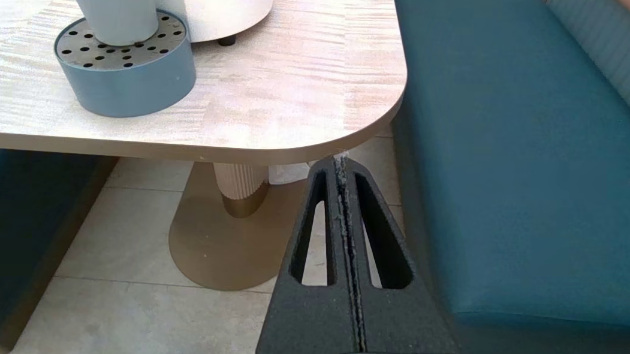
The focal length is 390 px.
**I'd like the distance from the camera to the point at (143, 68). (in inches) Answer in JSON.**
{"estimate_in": 13}

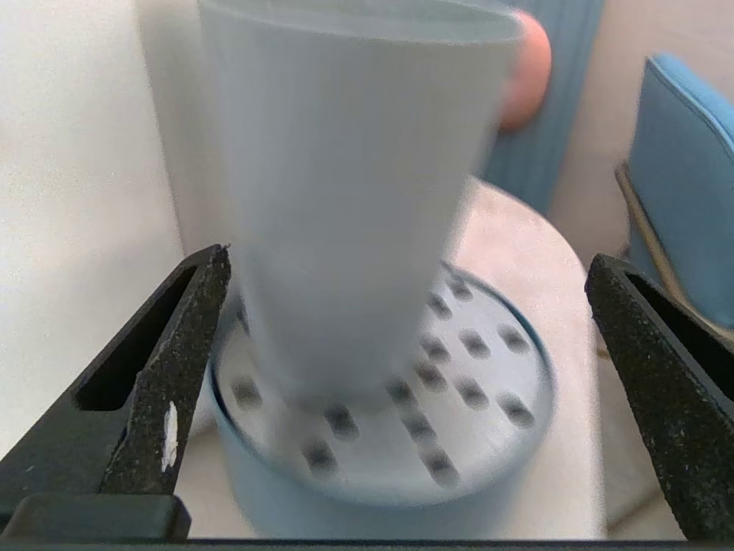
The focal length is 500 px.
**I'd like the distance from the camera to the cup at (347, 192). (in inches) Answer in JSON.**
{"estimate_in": 5}

